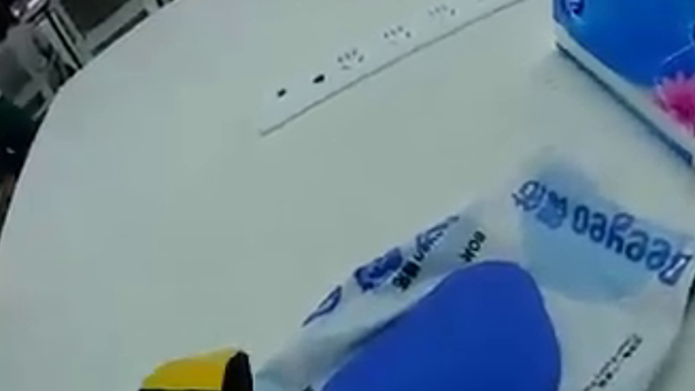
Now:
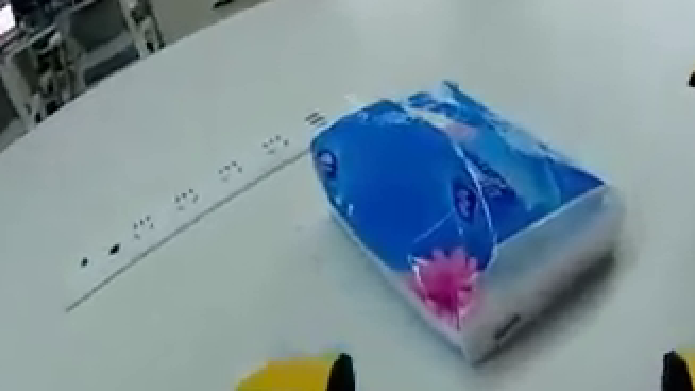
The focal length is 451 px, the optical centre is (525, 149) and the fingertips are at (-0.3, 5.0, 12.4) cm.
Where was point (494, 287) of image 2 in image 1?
out of view
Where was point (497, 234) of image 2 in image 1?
out of view
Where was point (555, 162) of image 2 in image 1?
out of view
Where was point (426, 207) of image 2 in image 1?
[665, 40]
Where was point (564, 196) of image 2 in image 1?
out of view
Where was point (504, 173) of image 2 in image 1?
out of view
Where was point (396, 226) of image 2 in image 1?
[638, 53]
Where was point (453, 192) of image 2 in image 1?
out of view
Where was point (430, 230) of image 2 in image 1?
[670, 57]
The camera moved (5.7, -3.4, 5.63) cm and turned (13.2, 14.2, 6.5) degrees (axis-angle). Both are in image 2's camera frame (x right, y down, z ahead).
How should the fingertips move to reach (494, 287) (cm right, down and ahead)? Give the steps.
In image 1: out of view, so can't triangulate
Depth by eye ≈ 16.6 cm
Right of the camera ≈ -1.2 cm
Down from the camera ≈ 5.3 cm
From the fingertips = (right, down, depth) − fingertips = (-1.2, 5.3, 16.6) − (-0.3, 5.0, 12.4) = (-0.9, 0.3, 4.2) cm
If I closed now, would that point be between the fingertips? no
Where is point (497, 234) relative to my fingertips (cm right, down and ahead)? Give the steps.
In image 1: out of view, so can't triangulate
Depth by eye ≈ 16.4 cm
Right of the camera = (x − centre x) × depth / focal length = (497 − 525) × 16.4 / 451 = -1.0 cm
Down from the camera = (y − centre y) × depth / focal length = (234 − 149) × 16.4 / 451 = 3.1 cm
From the fingertips = (right, down, depth) − fingertips = (-1.0, 3.1, 16.4) − (-0.3, 5.0, 12.4) = (-0.7, -1.9, 4.0) cm
If I closed now, would that point be between the fingertips? no
